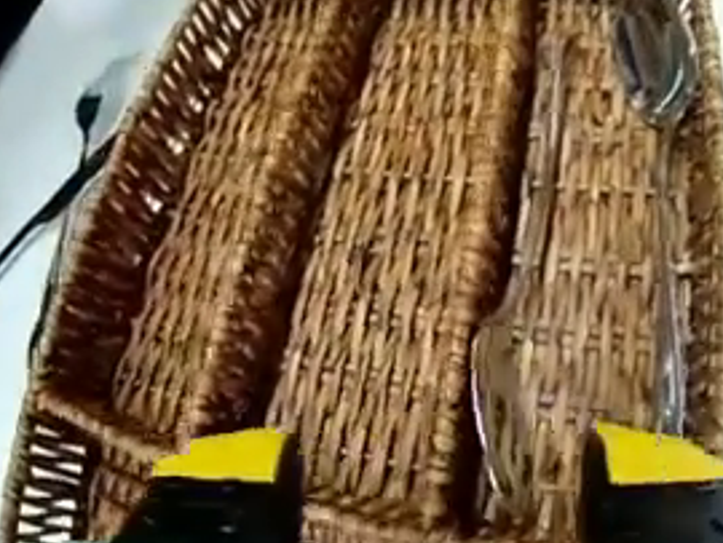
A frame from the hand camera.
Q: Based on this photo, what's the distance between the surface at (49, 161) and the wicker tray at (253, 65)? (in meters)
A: 0.167
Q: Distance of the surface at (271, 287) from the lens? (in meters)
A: 0.225
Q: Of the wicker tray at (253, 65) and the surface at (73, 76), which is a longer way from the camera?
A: surface at (73, 76)
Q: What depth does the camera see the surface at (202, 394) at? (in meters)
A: 0.193
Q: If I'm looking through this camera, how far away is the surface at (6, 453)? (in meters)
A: 0.269
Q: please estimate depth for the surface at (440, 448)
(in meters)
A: 0.170
